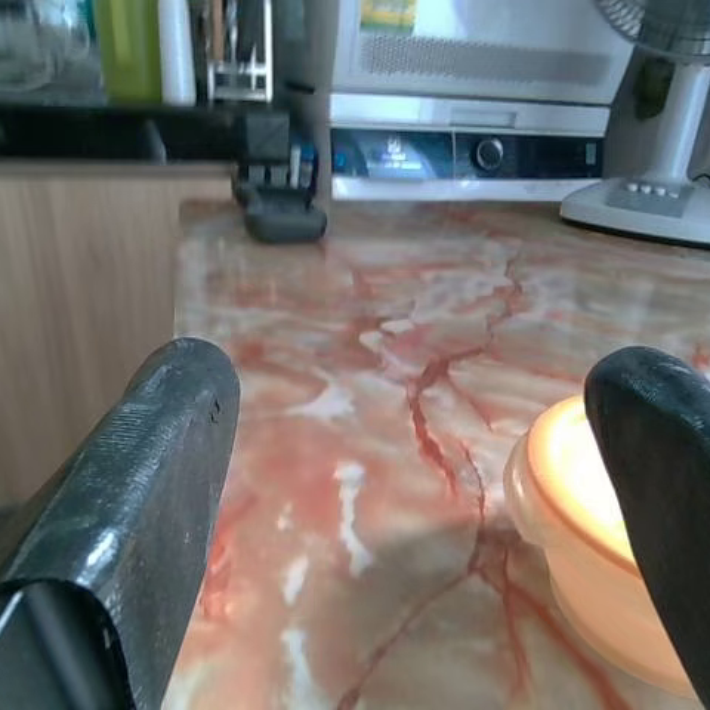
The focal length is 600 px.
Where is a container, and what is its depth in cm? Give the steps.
Location: (565, 472)
Endpoints: (534, 425), (627, 671)
Apparent size = √((627 - 534)² + (671 - 425)²) = 263 px
True size ≈ 8.6 cm
Distance from the camera = focal length × true size / apparent size = 600 × 8.6 / 263 = 19.6 cm
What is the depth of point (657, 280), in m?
0.606
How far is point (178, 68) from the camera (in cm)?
91.9
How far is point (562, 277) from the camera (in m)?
0.586
